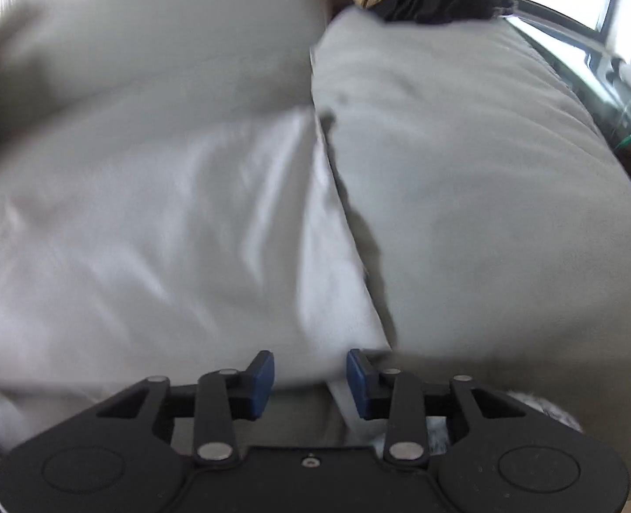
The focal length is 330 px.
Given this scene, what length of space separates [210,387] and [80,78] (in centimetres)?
72.7

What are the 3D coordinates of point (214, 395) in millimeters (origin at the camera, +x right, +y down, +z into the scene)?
(-26, 36, 76)

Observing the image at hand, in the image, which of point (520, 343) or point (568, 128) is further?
point (568, 128)

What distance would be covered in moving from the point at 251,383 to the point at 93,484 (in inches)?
2.36

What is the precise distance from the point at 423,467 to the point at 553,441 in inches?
1.22

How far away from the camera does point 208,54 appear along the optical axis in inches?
18.45

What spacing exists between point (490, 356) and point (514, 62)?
0.31 metres

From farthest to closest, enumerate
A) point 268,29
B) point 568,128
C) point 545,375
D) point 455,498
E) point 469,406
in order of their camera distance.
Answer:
1. point 268,29
2. point 568,128
3. point 545,375
4. point 469,406
5. point 455,498

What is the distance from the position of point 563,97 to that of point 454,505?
327mm

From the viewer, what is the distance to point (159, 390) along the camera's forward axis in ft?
0.26

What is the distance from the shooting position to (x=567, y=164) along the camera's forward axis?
16.8 cm

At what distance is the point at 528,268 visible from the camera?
0.489 feet

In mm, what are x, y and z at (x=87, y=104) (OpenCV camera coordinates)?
(-463, -324, 499)

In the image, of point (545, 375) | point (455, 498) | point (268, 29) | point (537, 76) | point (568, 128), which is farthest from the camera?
point (268, 29)

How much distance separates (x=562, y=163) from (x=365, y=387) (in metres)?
0.20

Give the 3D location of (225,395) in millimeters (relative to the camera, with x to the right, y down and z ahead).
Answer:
(-23, 36, 77)

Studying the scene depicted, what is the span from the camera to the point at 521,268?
0.495 ft

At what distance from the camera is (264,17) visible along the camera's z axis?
43.9 centimetres

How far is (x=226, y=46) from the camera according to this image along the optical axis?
463mm

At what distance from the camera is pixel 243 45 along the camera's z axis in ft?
1.52

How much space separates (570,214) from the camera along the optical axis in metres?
0.15

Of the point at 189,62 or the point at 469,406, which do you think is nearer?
the point at 469,406

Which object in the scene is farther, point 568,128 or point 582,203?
point 568,128
